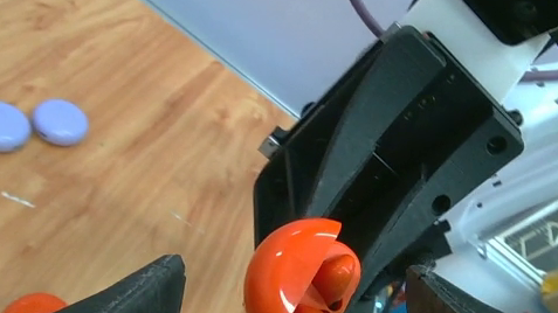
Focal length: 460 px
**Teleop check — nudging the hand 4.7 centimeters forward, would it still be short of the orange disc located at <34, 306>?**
Yes.

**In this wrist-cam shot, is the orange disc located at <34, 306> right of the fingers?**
No.

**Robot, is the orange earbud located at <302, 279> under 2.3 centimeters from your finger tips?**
Yes.

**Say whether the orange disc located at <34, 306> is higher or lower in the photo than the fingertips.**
Lower.

